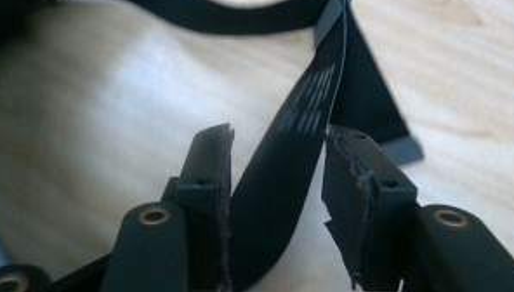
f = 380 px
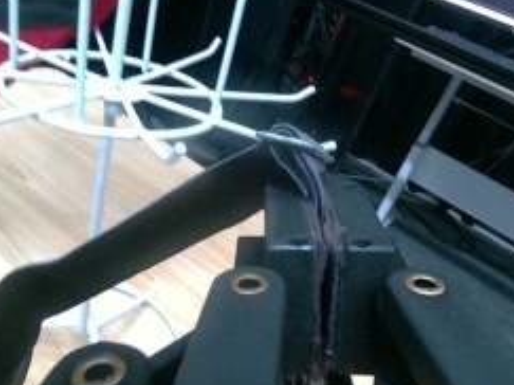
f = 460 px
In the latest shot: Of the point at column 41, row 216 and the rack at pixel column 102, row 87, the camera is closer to the rack at pixel column 102, row 87.
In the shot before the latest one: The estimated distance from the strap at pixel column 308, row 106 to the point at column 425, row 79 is 2.9 inches.
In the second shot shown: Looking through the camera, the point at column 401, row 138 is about 81.2 inches away.
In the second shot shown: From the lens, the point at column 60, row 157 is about 20.2 inches away.
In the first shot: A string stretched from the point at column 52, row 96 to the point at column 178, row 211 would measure 4.5 inches.
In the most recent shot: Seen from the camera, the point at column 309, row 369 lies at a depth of 3.2 inches.
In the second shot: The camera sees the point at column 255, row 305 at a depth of 2.6 inches.
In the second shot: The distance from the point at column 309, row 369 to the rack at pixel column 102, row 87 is 6.9 inches.
